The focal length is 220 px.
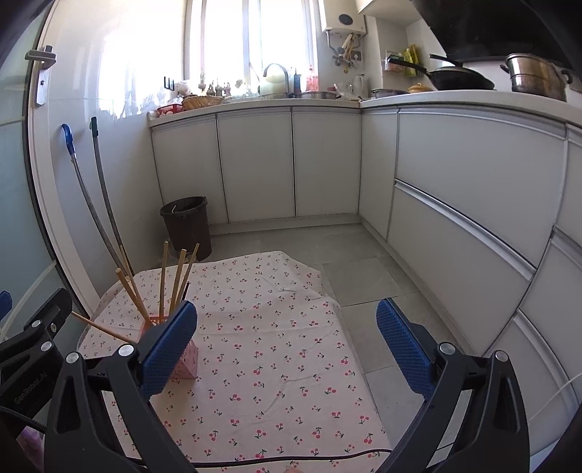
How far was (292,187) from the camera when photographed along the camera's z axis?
126.0cm

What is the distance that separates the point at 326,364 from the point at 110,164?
101.8 cm

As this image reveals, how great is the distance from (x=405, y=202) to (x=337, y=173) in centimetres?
51.2

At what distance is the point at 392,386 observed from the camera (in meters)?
0.49

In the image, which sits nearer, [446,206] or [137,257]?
[446,206]

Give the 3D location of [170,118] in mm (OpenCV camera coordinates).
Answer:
(-638, -671, 976)

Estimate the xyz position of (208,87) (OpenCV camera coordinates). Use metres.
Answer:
(-0.612, -1.202, 1.382)

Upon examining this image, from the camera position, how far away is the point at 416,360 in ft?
0.20

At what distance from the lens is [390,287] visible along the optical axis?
0.88 meters

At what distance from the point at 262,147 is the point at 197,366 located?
1080 millimetres

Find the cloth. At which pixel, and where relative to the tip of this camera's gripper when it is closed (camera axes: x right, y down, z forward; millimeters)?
(272, 349), offset (-28, 163, 247)

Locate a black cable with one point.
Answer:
(291, 459)

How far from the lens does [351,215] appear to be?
1.39 m

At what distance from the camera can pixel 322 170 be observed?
1.23m

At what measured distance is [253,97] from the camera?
4.745 feet

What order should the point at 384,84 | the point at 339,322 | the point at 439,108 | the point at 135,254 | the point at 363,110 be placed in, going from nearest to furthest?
the point at 339,322 → the point at 439,108 → the point at 135,254 → the point at 363,110 → the point at 384,84

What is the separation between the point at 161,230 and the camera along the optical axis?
45.93 inches

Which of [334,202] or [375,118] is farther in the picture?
[334,202]

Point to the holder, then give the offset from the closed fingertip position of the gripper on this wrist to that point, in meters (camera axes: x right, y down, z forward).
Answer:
(188, 360), offset (-0.166, 0.165, 0.183)

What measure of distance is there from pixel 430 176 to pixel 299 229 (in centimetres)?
87.4
